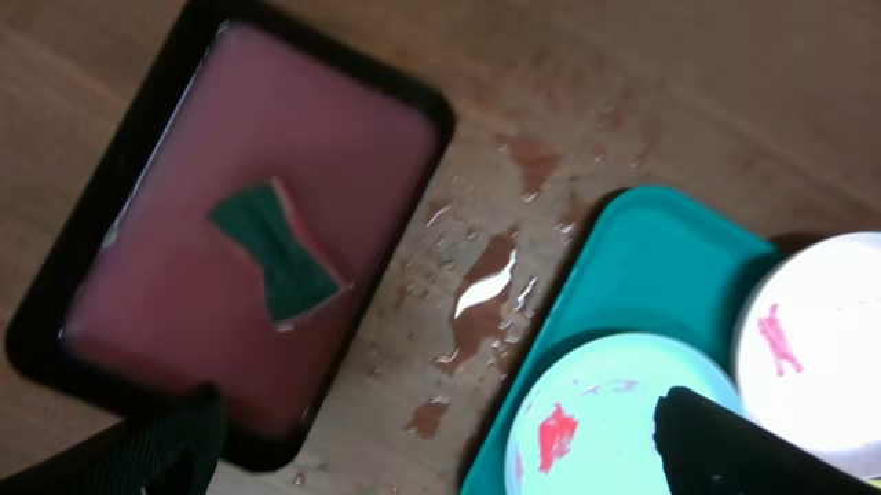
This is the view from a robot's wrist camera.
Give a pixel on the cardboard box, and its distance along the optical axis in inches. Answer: This photo doesn't show any cardboard box.
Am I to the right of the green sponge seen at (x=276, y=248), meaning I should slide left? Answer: yes
